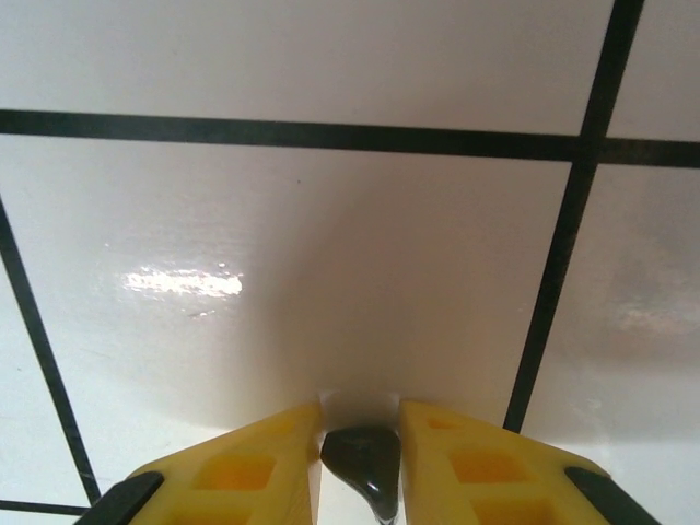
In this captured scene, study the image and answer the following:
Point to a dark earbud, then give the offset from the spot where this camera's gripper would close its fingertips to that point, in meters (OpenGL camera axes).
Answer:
(364, 457), offset (0.001, -0.005, 0.004)

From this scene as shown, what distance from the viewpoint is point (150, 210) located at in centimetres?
7.5

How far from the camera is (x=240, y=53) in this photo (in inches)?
2.47

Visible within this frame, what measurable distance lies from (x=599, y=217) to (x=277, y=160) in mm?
54

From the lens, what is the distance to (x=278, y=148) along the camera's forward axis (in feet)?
0.225

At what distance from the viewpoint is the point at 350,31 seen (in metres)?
0.061

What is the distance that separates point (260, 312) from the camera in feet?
0.272

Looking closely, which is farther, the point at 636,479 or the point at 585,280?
the point at 636,479

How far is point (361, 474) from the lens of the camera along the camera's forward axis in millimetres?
89

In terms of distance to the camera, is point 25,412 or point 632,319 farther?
point 25,412

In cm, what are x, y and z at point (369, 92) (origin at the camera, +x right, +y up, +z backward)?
(0.3, 2.6, -6.4)

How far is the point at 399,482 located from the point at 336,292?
5.1 cm

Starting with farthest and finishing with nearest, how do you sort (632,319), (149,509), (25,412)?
(25,412) > (632,319) > (149,509)

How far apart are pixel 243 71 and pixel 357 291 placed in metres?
0.041

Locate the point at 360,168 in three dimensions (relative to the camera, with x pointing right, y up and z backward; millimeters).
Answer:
(2, 16, -69)

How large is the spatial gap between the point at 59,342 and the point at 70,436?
0.028 meters

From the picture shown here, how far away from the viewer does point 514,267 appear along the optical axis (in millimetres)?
75

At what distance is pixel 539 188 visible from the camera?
6.9 cm
